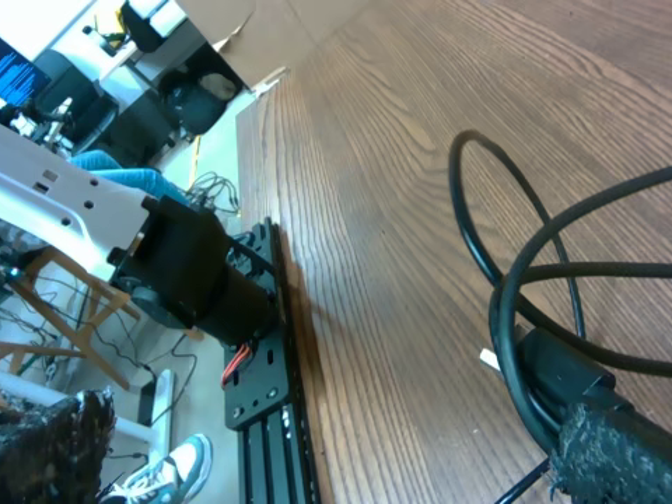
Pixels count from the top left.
The spot at [576, 436] is at a depth of 9.0 centimetres.
Weighing the spot at [69, 329] against the spot at [429, 156] for camera distance, the nearer is the spot at [429, 156].
Between the spot at [27, 189] and the spot at [412, 242], the more distant from the lens is the spot at [412, 242].
Going straight from the spot at [27, 189] to the spot at [412, 242] covers 29.7 centimetres.
